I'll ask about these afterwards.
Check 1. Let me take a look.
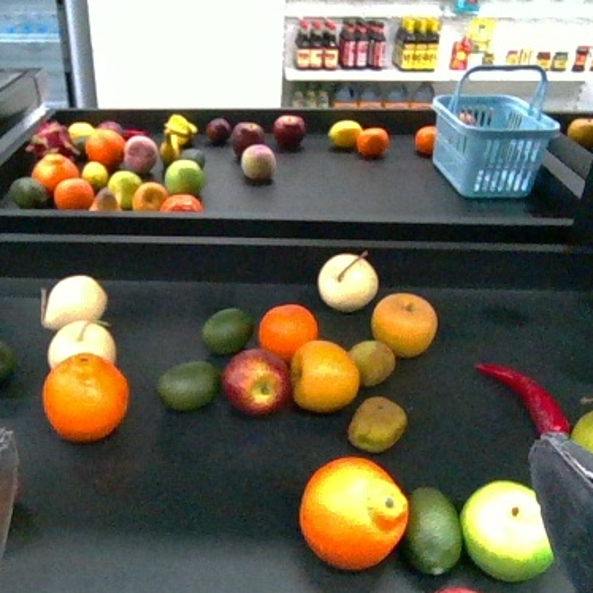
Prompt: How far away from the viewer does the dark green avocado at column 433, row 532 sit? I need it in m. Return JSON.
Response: {"estimate_m": 0.573}

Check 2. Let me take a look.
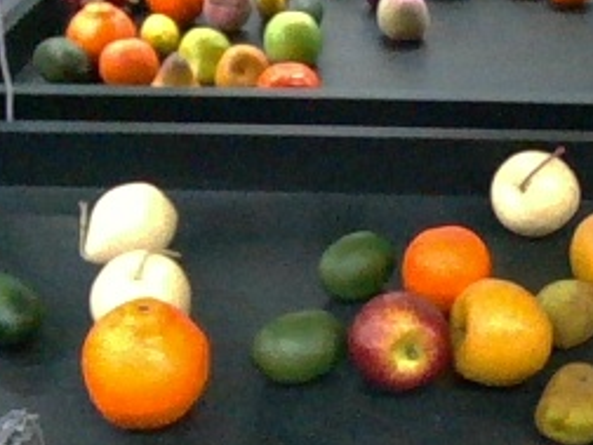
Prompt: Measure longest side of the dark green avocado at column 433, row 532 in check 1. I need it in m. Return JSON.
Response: {"estimate_m": 0.085}

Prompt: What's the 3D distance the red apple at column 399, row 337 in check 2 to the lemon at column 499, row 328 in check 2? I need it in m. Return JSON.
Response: {"estimate_m": 0.081}

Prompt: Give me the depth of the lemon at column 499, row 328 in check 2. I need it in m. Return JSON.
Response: {"estimate_m": 0.744}

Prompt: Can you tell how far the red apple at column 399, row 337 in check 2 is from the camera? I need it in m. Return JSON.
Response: {"estimate_m": 0.743}

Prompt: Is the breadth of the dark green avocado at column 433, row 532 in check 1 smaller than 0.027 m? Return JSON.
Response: {"estimate": false}

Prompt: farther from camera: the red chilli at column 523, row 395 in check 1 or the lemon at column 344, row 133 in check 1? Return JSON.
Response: {"estimate": "lemon"}

